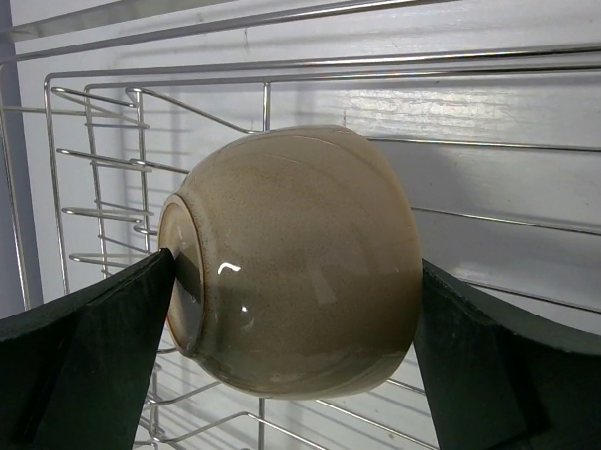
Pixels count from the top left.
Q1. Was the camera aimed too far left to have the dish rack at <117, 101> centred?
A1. No

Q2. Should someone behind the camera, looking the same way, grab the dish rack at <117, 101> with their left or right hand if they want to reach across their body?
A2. Right

